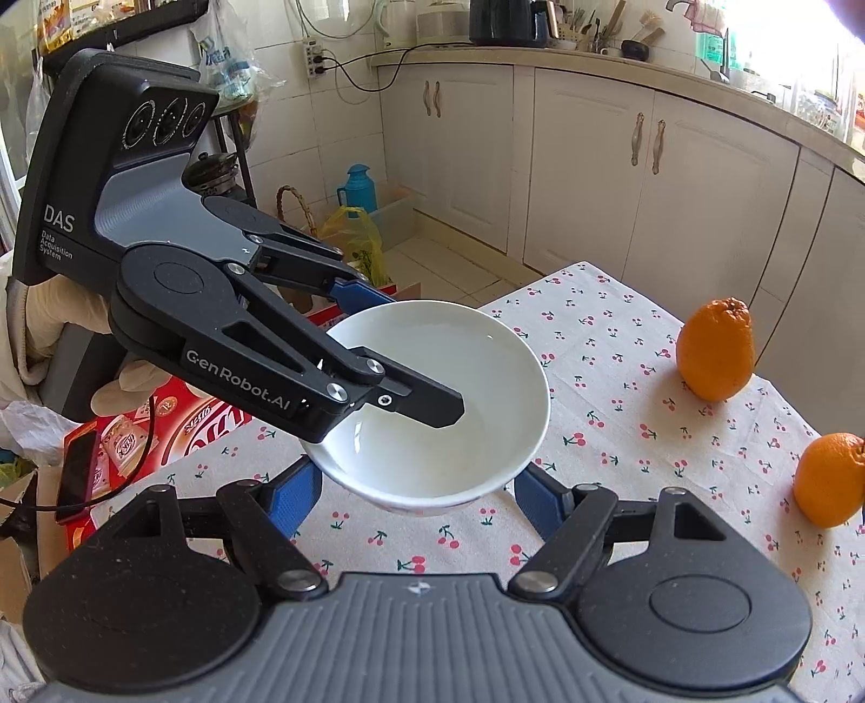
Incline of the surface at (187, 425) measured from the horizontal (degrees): 5
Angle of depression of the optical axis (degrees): 42
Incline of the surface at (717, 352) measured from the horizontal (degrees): 78
